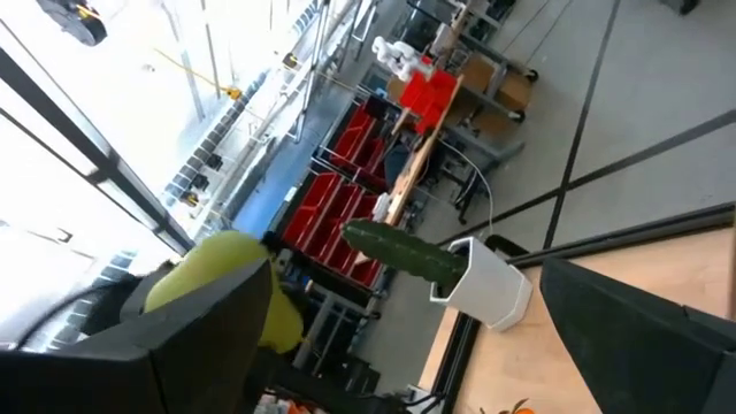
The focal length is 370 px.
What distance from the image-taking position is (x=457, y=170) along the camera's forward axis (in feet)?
11.931

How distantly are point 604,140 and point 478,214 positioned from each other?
128.5 centimetres

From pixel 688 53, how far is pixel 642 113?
1.112ft

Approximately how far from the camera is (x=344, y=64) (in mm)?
5199

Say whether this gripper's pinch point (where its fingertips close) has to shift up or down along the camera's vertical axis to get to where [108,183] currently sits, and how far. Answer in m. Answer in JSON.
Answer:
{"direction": "up", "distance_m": 0.158}

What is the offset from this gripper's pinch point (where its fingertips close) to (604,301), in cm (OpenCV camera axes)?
(4.1, 0.2, -2.8)

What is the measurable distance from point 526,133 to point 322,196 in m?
2.500

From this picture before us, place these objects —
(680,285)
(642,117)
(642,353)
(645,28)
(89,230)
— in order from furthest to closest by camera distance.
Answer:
(89,230) > (645,28) > (642,117) > (680,285) > (642,353)

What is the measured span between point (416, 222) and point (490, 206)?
189.0 centimetres

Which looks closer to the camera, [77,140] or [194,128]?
[77,140]

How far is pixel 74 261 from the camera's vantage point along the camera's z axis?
322.2 centimetres

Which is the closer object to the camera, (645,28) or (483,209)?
(645,28)

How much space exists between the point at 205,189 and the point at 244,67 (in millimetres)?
1558

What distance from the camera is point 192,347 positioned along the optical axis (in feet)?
0.223

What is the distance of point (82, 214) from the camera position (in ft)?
10.017

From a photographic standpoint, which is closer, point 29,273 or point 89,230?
point 29,273

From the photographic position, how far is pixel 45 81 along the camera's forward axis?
132.7 cm

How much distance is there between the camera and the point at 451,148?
3.397 metres

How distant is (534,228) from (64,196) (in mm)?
3396

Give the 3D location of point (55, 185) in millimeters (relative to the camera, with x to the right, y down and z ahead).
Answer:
(-2275, -171, 2670)

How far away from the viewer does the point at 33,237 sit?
272.8 centimetres

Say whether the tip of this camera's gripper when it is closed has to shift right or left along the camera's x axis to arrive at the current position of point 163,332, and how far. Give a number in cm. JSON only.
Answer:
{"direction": "left", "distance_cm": 4.6}

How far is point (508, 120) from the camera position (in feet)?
11.657

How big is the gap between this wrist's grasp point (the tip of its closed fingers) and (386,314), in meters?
4.288

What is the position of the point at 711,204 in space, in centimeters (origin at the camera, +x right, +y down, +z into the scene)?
(125.3, -1.9, 135.2)

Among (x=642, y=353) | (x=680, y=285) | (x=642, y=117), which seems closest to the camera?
(x=642, y=353)

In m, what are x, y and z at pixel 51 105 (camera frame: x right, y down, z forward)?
(-1.202, -0.393, 1.390)
